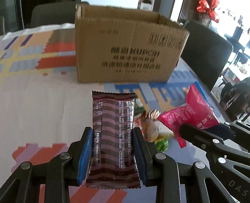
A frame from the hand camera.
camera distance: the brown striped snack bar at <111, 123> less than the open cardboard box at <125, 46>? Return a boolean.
True
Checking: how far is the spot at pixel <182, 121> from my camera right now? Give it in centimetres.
It's 15.0 cm away.
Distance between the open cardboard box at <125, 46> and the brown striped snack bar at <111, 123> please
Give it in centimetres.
That's roughly 17.2 cm.
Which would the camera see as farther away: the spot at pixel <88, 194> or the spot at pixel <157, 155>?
The spot at pixel <88, 194> is deeper.
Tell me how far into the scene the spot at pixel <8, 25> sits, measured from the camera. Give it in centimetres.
Its depth is about 97.6 cm.
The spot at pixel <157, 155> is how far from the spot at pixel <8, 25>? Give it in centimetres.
About 193.8 cm.
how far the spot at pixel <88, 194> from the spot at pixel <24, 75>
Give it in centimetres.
My estimate is 32.0 cm.
